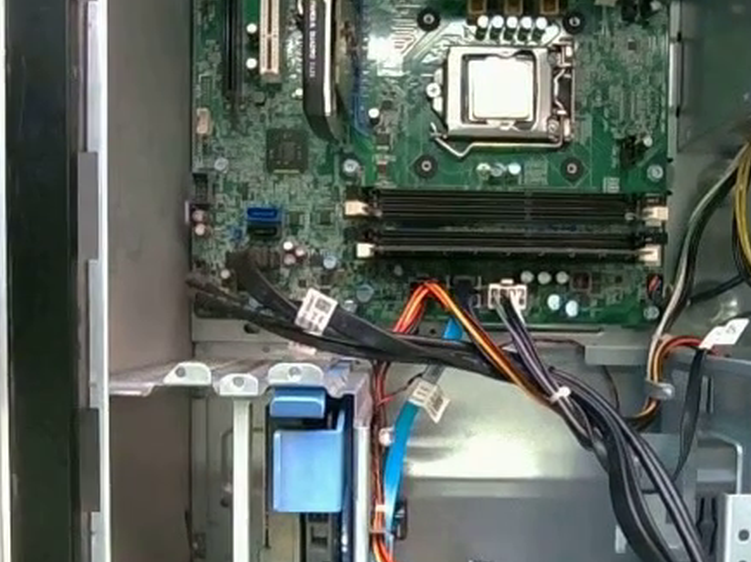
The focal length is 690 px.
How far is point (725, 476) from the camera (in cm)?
36.9
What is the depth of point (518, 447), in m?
0.380
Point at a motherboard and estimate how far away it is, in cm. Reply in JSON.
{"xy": [431, 94], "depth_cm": 35.2}
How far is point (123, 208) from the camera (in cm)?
27.0
